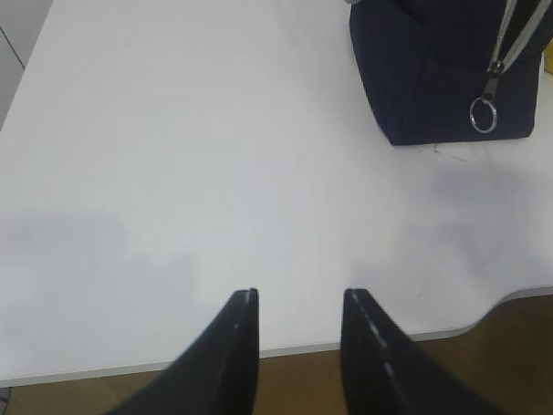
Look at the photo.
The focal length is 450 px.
Input: In the gripper's frame, what is the left/right and up/down move toward the bag at (449, 67), in inches?
Output: 4.8 in to the right / 1.9 in up.
Input: What is the projected distance from the fingertips to the bag at (449, 67) along the approach direction, in inches?
Output: About 11.1 in.
